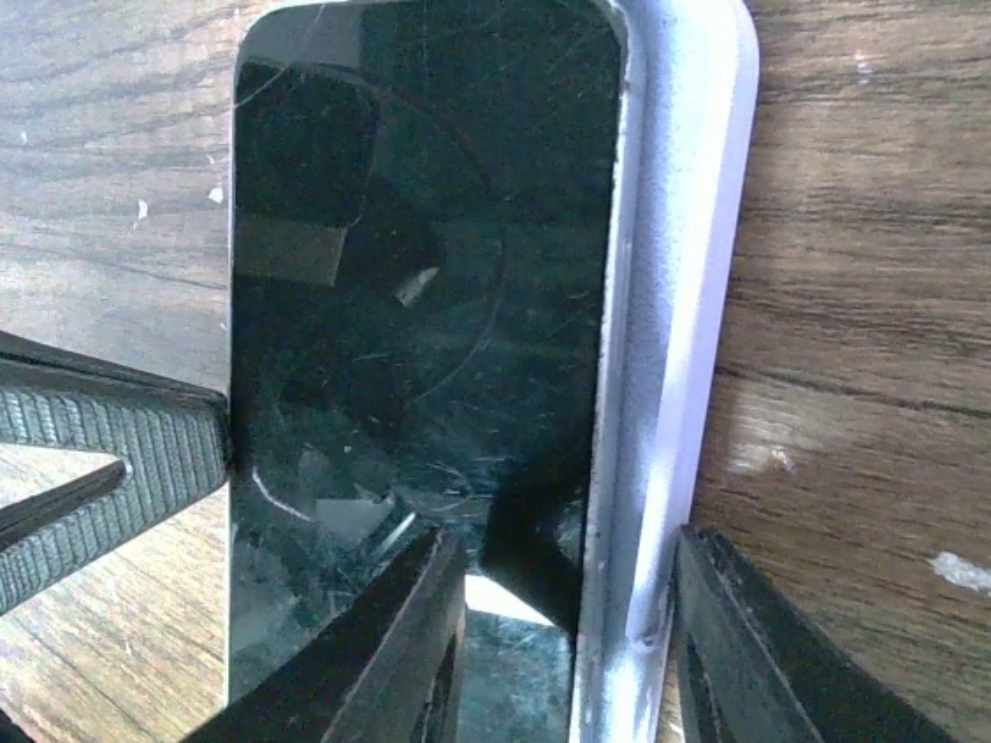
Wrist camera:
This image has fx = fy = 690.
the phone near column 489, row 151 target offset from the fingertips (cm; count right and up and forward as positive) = (-1.1, 5.3, 2.3)
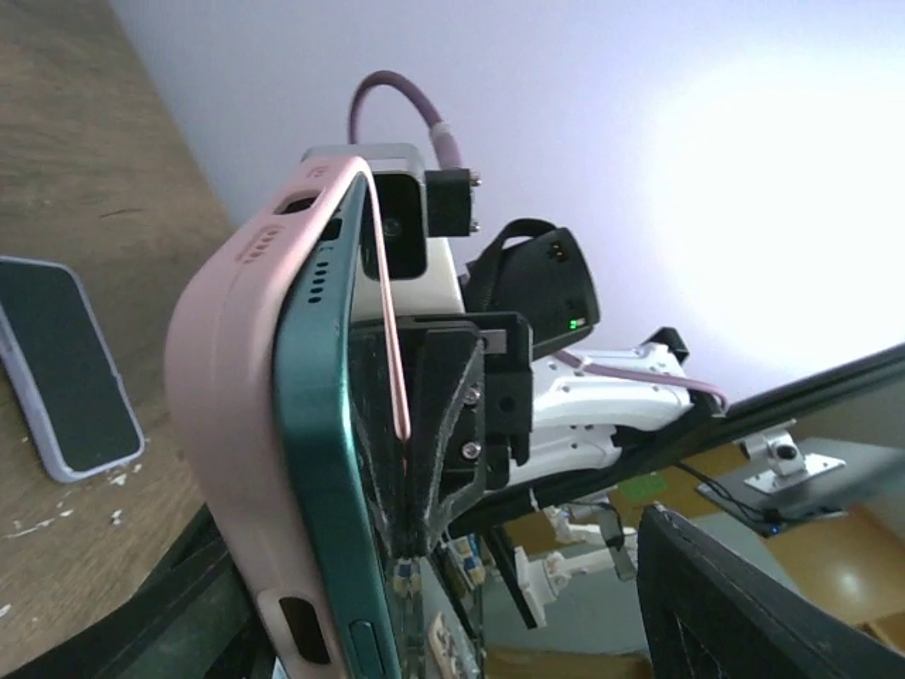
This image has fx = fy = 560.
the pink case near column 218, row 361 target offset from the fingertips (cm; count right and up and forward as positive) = (-2.7, 4.4, -1.7)
